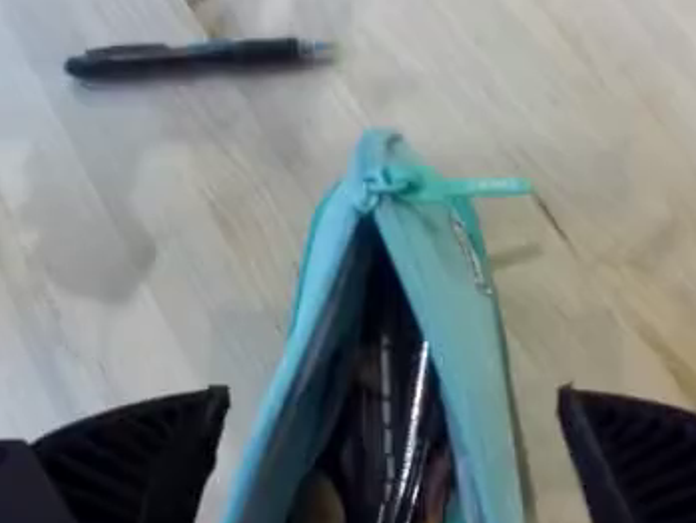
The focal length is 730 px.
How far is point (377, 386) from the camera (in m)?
0.303
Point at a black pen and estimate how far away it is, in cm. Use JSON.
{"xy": [120, 60], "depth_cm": 38.6}
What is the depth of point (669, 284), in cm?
32.6
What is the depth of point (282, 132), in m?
0.372
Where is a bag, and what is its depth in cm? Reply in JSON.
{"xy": [393, 212], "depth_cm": 24.9}
